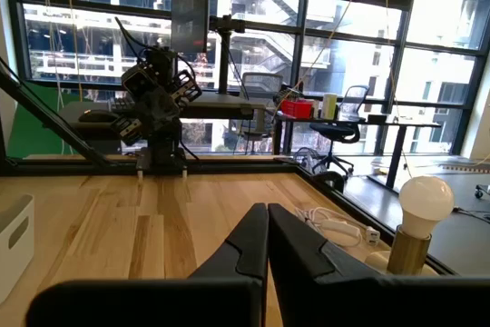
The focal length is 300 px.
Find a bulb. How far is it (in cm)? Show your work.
Position in the image: (427, 200)
Edges: (426, 176), (426, 238)
Size in pixels = 238 - 176 = 62 px
Real size ~ 7.6 cm
Distance = focal length * real size / size in pixels = 300 * 7.6 / 62 = 36.8 cm
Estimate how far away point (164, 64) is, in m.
0.605
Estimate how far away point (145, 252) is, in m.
0.428
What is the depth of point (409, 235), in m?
0.367
